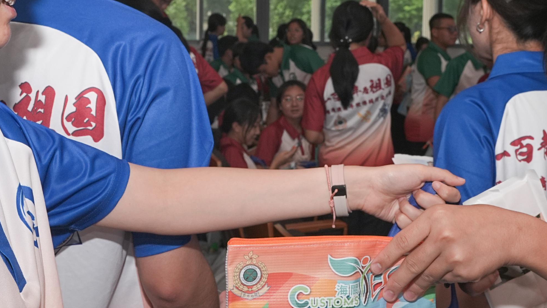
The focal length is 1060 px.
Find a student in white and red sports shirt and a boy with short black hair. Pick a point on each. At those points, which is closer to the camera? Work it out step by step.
Student in white and red sports shirt: at (356, 96), depth ≈ 345.8 cm
Boy with short black hair: at (104, 104), depth ≈ 117.1 cm
Comparison: 117.1 < 345.8
Answer: boy with short black hair
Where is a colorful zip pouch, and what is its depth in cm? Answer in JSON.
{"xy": [326, 307], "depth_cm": 102.0}
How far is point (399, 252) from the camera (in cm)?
104.7
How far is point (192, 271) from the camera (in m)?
1.198
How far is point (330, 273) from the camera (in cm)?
102.5
